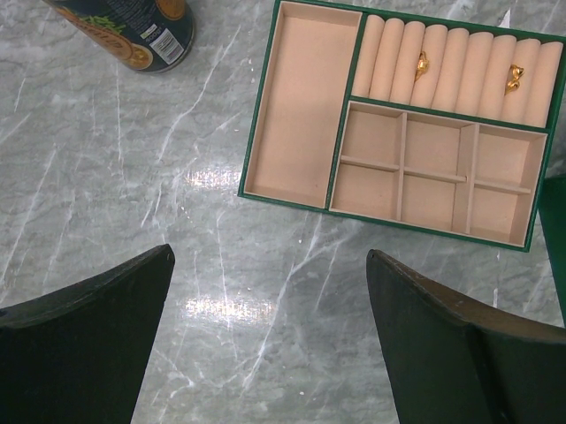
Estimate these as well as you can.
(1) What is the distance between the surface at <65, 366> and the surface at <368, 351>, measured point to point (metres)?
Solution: 0.246
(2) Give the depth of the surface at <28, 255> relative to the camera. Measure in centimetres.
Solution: 30.3
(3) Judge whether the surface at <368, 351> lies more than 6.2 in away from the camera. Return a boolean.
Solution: true
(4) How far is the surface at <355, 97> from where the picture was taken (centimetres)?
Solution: 25.5
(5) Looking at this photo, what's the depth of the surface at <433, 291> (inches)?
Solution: 3.7
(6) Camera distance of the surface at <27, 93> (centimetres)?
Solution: 30.1
